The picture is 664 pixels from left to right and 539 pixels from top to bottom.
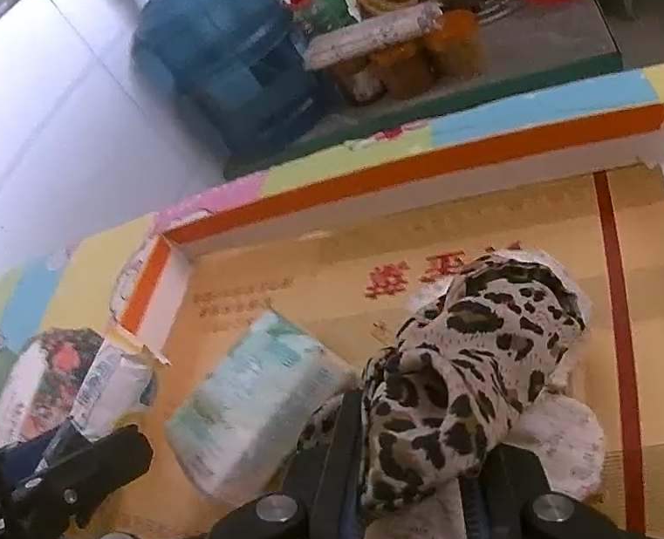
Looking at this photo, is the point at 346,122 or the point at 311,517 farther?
the point at 346,122

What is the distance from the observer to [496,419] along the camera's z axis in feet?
0.318

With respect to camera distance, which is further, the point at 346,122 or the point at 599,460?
the point at 346,122

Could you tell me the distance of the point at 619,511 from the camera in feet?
0.436

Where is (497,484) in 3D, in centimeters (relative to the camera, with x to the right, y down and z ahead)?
(2.7, 3.7, 8.3)

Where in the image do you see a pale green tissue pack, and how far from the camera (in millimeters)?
(249,413), 202 millimeters

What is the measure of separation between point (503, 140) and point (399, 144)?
0.104 metres

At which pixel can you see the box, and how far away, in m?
(423,169), 0.251 m

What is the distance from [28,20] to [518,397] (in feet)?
3.080

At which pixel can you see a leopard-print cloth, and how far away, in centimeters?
[467, 361], 10.8 centimeters

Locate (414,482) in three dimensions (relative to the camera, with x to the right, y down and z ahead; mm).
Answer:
(13, 36, 85)

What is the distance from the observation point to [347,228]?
28.9 cm

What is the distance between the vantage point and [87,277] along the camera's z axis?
1.472 ft

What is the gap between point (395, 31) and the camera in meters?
0.847

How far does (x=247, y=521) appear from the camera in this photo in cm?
7.5

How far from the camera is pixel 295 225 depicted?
0.300 meters

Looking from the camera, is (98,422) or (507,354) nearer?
(507,354)

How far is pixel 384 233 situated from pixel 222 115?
864 millimetres

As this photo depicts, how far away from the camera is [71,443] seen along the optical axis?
0.183 m

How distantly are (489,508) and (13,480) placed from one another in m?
0.207
